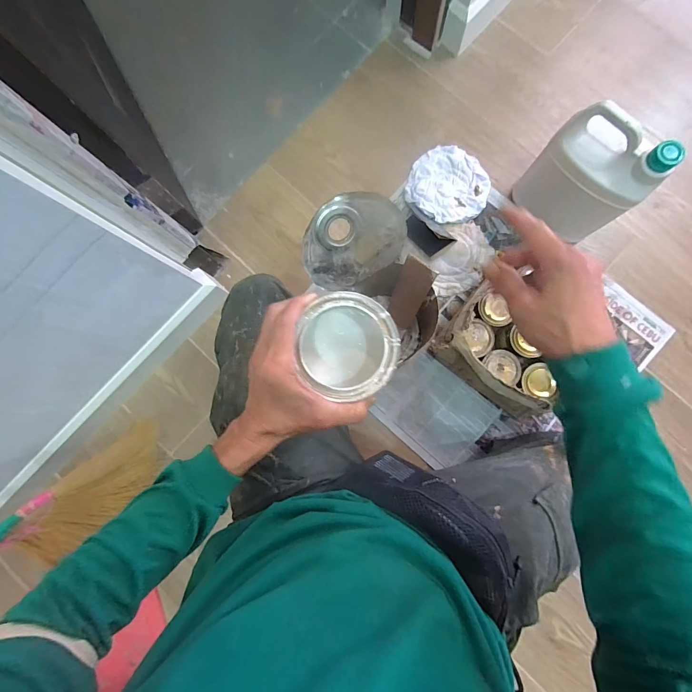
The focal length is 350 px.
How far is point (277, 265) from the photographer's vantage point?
29.37 inches

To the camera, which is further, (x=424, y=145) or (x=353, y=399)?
(x=424, y=145)

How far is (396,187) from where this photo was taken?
2.558ft

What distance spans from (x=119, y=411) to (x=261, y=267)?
0.43m

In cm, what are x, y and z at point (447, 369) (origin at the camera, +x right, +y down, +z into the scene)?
(21.2, 4.9, 72.9)

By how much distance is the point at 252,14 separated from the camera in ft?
2.70

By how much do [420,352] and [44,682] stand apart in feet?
2.14

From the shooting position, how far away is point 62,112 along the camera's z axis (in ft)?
1.44

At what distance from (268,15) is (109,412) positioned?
3.221 ft

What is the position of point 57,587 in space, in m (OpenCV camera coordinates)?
(-0.225, 0.189, 0.273)

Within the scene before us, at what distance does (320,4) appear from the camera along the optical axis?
33.61 inches

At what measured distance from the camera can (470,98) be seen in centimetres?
79.3

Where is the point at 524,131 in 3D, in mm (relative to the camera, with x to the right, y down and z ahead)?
(397, -478, 779)

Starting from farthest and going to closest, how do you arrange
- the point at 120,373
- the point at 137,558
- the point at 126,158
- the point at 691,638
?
the point at 120,373, the point at 126,158, the point at 137,558, the point at 691,638

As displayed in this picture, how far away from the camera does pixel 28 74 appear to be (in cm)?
39.7

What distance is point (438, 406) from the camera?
73.1 centimetres

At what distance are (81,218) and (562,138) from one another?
72.6cm

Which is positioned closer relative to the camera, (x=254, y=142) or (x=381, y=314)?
(x=381, y=314)

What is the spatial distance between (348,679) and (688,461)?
823mm

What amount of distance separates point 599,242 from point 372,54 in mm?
685

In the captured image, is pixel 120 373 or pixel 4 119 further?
pixel 120 373

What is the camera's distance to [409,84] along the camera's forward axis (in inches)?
31.86

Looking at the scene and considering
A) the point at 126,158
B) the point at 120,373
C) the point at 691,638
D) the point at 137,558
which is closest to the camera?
the point at 691,638
